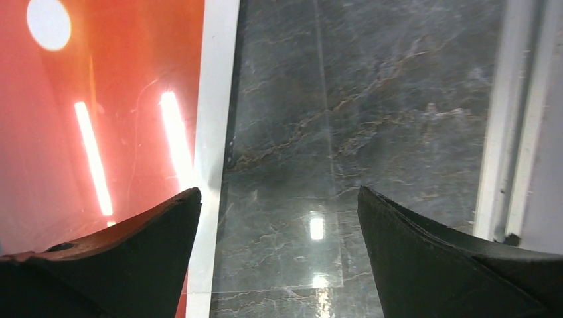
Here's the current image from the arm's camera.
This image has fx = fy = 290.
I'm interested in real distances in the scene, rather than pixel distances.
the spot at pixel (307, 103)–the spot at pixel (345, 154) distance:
0.03 m
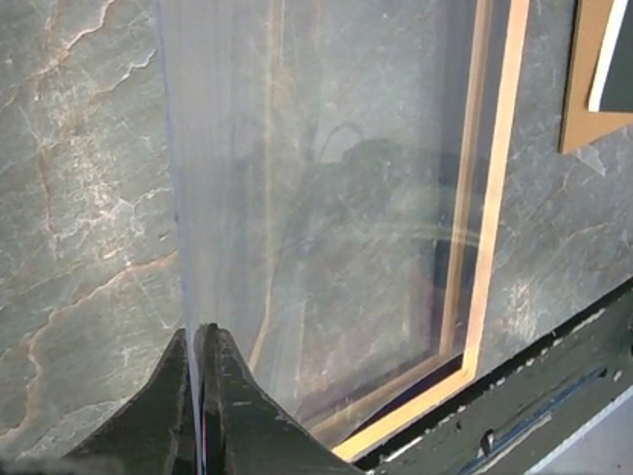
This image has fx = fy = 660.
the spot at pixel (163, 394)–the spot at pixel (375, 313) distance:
0.28 m
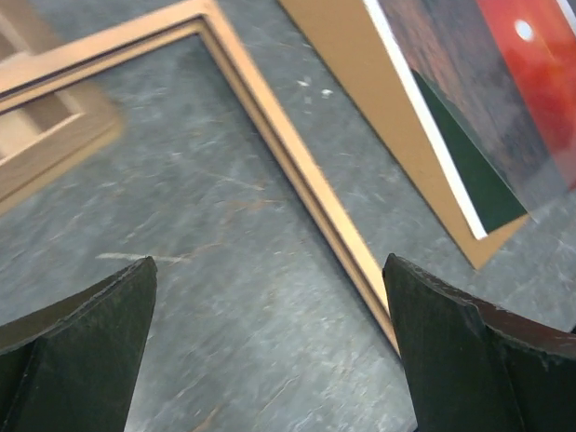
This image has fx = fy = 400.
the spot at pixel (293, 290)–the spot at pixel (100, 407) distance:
0.26 m
